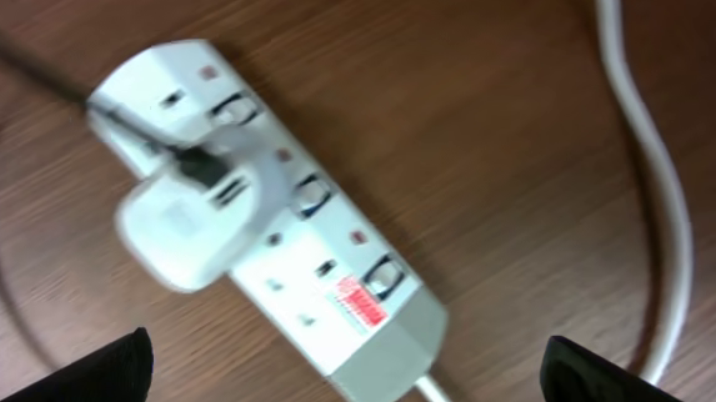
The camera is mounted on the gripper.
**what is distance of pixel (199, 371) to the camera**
21.1 cm

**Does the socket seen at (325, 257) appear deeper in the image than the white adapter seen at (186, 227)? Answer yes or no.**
Yes

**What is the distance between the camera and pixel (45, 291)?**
20.4 cm

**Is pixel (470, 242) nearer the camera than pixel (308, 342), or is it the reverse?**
Pixel (308, 342)

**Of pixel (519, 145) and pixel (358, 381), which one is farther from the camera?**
Pixel (519, 145)

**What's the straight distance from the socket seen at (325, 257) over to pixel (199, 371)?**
9.5 cm

